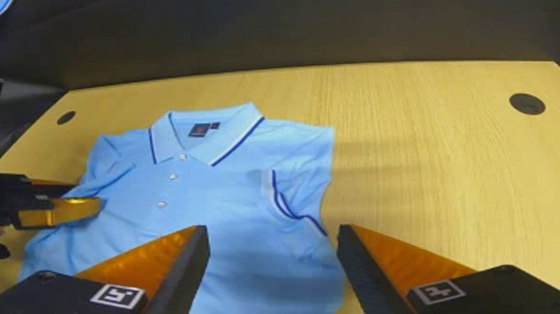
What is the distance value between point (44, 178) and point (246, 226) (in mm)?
448

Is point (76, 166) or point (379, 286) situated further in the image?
point (76, 166)

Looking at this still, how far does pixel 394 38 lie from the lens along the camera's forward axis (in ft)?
1.468

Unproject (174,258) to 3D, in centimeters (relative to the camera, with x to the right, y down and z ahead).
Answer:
(-4.6, 5.4, 12.4)

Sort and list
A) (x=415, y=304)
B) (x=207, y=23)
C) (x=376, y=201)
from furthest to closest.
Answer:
(x=207, y=23) → (x=376, y=201) → (x=415, y=304)

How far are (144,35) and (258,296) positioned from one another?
19.92 inches

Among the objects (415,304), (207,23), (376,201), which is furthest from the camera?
(207,23)

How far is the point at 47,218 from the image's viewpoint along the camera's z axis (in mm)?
282

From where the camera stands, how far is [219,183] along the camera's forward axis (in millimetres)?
377

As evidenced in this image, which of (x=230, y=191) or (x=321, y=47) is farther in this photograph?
(x=321, y=47)

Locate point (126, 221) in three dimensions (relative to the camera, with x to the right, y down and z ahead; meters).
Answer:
(-0.203, 0.105, 0.361)

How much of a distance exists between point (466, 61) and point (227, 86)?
0.464 meters

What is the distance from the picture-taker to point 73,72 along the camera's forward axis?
1.859 ft

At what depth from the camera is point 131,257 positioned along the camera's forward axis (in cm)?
11.8

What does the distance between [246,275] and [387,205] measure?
17.0 cm

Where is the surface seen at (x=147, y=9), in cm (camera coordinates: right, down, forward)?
(-22.1, -27.1, 41.0)

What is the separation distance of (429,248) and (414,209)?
53mm

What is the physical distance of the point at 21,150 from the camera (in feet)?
1.845

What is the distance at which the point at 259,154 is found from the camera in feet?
1.292

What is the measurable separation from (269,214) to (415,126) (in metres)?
0.232

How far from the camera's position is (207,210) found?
35.4 cm

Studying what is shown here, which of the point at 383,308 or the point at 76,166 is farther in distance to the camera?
the point at 76,166

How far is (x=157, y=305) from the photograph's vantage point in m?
0.085
